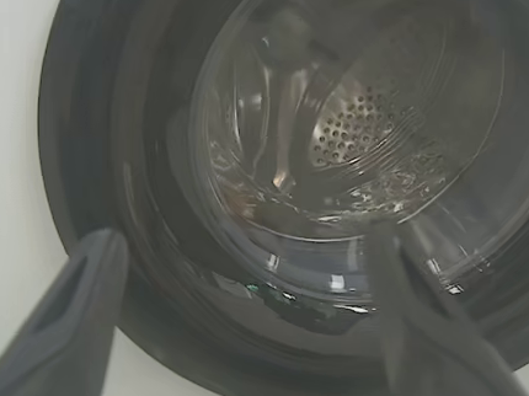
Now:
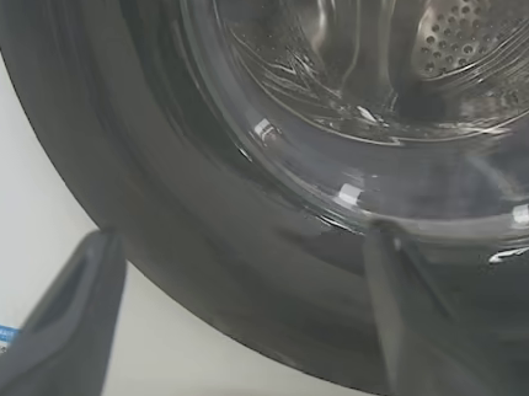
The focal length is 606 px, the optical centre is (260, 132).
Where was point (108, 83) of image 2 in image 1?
[134, 204]
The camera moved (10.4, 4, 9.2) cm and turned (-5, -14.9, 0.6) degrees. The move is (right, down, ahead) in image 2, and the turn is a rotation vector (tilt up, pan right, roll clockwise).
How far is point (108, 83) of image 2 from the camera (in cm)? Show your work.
Same point in image 1: (134, 204)
Lens distortion: small
With the camera's turn undone = (134, 204) rotated by (5, 14.9, -0.6) degrees = (294, 150)
Parallax in x = 294 - 108 = 186 px
Pixels from centre = 294 - 260 = 34 px
Depth = (focal length * move right - pixels from centre * move ahead) / parallax = (606 * 10.4 - 34 * 9.2) / 186 = (6302.4 - 312.8) / 186 = 5989.6 / 186 = 32.2 cm
